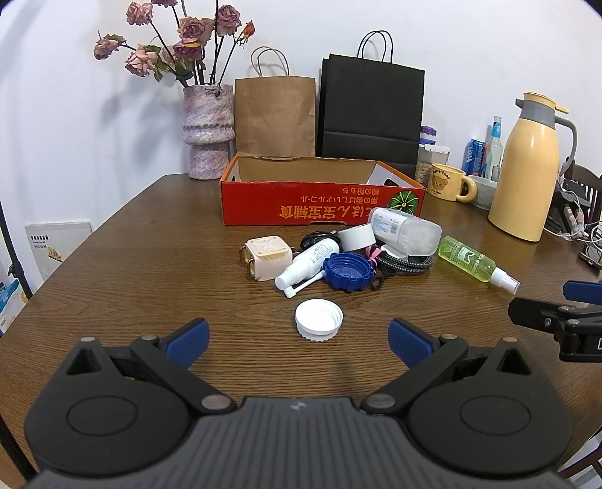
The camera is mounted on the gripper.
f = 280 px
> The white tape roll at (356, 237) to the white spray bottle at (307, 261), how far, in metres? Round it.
0.08 metres
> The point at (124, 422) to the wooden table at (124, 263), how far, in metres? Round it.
0.33 metres
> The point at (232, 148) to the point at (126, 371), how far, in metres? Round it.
0.73 metres
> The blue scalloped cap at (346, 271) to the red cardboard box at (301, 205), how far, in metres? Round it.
0.15 metres
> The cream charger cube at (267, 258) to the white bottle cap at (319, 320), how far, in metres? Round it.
0.09 metres
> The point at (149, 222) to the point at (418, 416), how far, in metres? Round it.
0.48 metres
